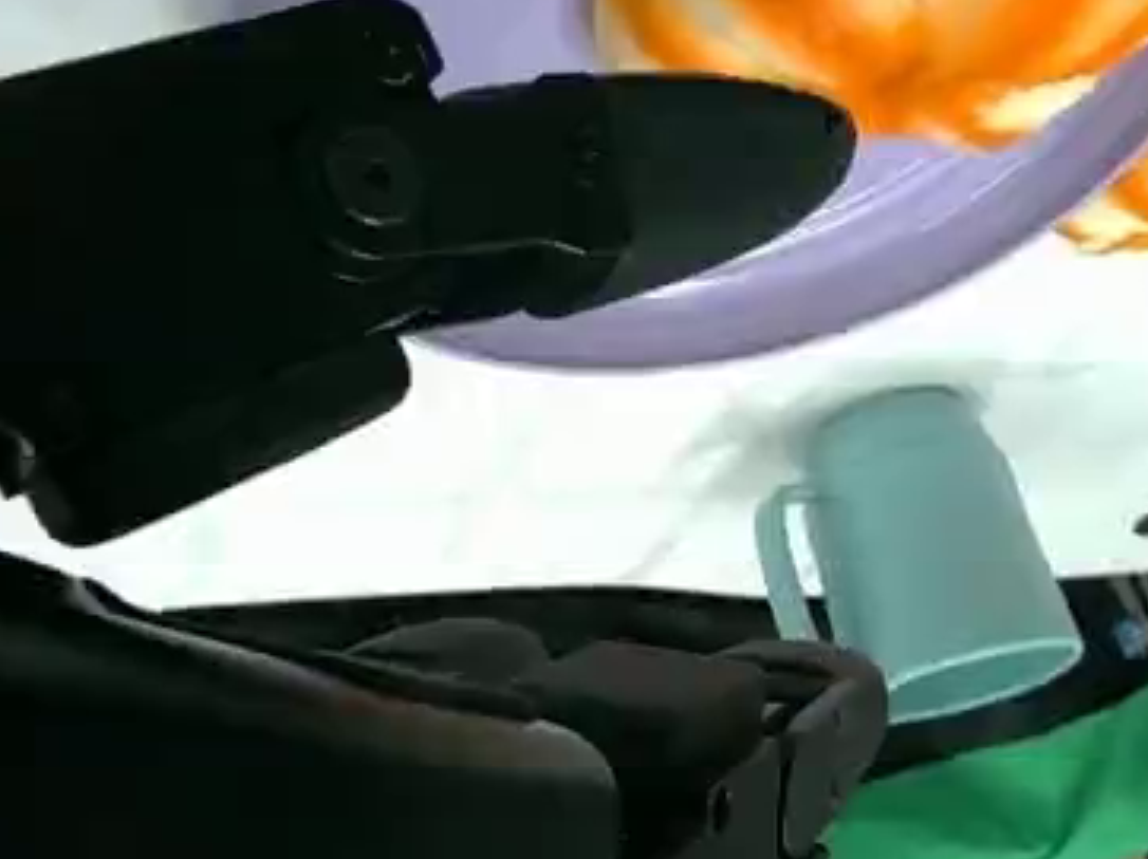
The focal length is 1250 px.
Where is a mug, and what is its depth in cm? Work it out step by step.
Position in the image: (937, 575)
Edges: (839, 414), (961, 707)
Span in pixels = √((961 - 839)² + (707 - 414)²) = 317 px
True span ≈ 10.8 cm
Depth = focal length · true span / span in pixels = 1250 · 10.8 / 317 = 42.6 cm
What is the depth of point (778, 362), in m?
0.380
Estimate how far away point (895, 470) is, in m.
0.406
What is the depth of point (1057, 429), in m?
0.474
